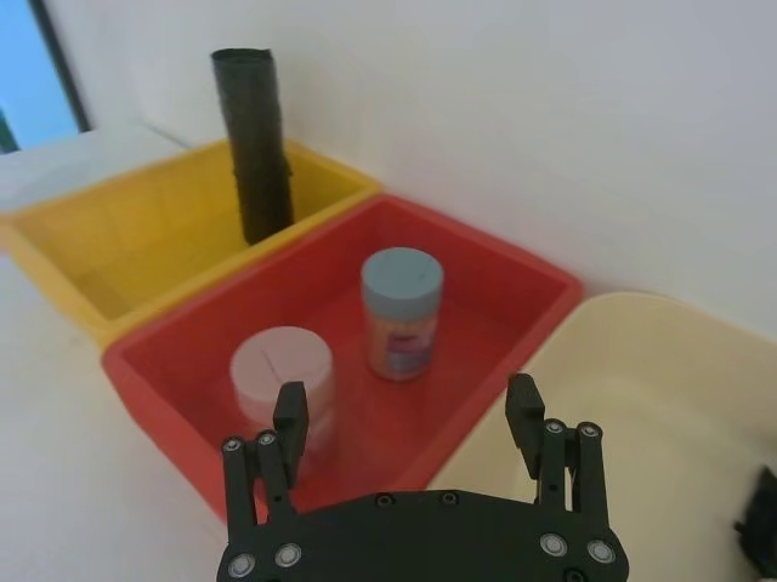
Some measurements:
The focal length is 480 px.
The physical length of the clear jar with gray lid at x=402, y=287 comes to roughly 9 centimetres.
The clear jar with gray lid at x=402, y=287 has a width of 4 centimetres.
